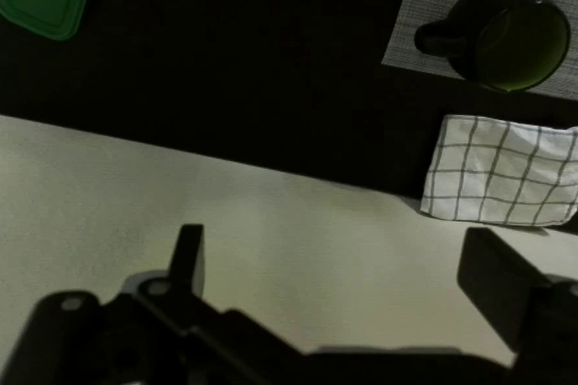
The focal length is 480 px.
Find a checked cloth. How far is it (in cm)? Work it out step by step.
Pixel: (509, 171)
Edges: (503, 225), (514, 122)
Apparent size = sqrt((514 - 503)**2 + (225 - 122)**2) = 104 px
Physical size ~ 14.4 cm
Distance = focal length * physical size / apparent size = 480 * 14.4 / 104 = 66.5 cm
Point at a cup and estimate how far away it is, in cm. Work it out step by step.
Pixel: (512, 45)
Edges: (454, 5), (557, 68)
Apparent size = sqrt((557 - 454)**2 + (68 - 5)**2) = 121 px
Physical size ~ 12.5 cm
Distance = focal length * physical size / apparent size = 480 * 12.5 / 121 = 49.6 cm
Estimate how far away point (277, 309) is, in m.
0.434
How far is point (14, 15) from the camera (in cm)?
52.4
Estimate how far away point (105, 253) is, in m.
0.451
